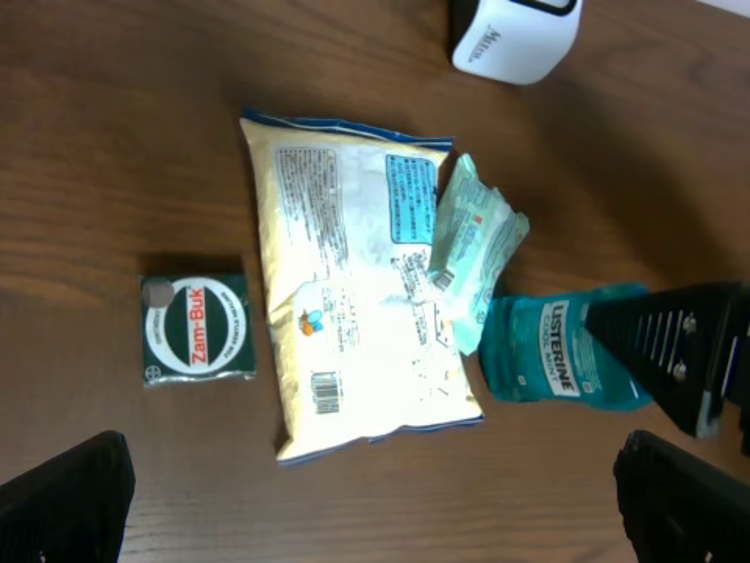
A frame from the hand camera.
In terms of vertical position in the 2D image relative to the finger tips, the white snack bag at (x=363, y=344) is further up.
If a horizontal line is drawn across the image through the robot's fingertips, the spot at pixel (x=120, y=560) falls below it.
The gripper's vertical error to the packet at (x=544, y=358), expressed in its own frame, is 109mm down.
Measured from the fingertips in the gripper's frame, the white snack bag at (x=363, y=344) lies 4mm left, 97mm down and 188mm forward.
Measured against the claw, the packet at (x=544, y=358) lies right.
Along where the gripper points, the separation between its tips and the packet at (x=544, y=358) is 191mm.
